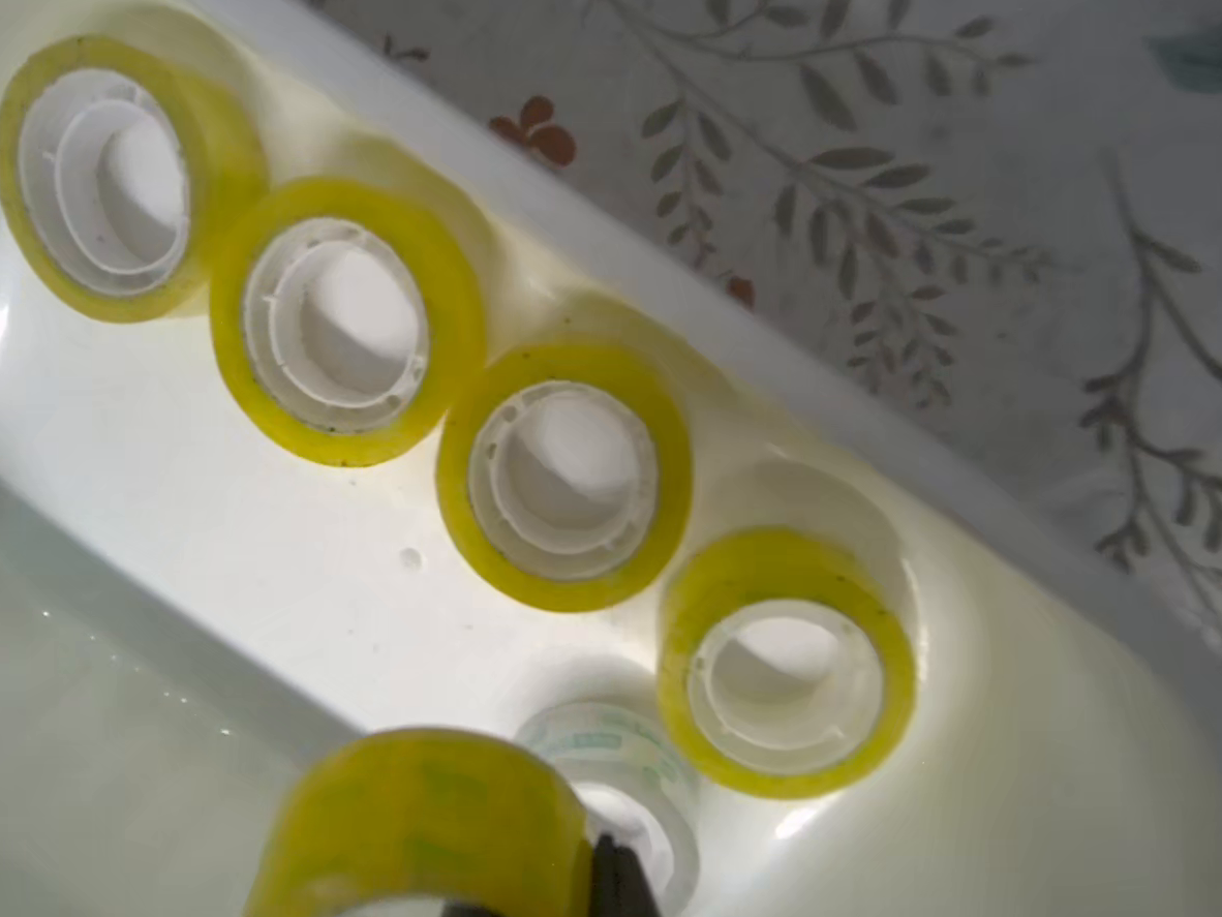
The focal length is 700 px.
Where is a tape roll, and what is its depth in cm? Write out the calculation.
Location: (109, 119)
Edge pixels: (57, 294), (171, 65)
Apparent span = √((171 - 57)² + (294 - 65)²) = 256 px
Actual span ≈ 4.6 cm
Depth = focal length · actual span / apparent span = 700 · 4.6 / 256 = 12.6 cm
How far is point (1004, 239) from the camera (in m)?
0.122
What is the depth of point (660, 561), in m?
0.133
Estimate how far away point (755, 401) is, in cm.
13.6
